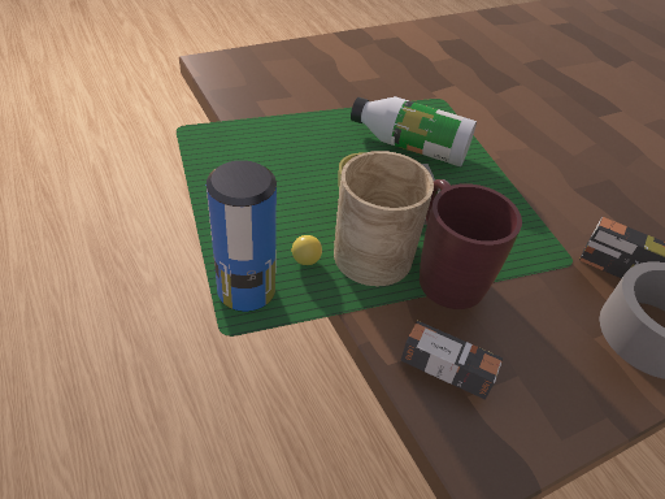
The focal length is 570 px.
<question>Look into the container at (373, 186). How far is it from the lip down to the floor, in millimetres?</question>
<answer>97</answer>
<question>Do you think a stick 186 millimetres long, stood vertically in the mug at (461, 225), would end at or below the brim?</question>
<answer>no</answer>
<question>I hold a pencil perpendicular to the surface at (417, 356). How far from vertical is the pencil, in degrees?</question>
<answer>90</answer>
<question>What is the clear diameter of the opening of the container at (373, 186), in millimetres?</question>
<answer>75</answer>
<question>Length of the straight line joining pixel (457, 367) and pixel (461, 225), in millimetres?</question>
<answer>148</answer>
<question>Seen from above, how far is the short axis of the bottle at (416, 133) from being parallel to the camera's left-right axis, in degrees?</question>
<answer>71</answer>
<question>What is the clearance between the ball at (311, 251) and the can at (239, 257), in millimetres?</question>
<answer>28</answer>
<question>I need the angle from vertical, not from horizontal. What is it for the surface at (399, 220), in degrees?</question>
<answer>0</answer>
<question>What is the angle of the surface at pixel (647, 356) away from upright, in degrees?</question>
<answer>0</answer>
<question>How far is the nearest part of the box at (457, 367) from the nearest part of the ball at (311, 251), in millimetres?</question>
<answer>116</answer>
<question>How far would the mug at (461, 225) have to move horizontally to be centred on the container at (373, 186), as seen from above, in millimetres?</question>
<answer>82</answer>
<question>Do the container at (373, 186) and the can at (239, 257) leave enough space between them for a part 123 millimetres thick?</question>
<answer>no</answer>
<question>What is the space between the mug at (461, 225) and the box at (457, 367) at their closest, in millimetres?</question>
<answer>46</answer>
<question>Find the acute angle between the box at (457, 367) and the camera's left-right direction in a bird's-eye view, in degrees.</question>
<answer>27</answer>
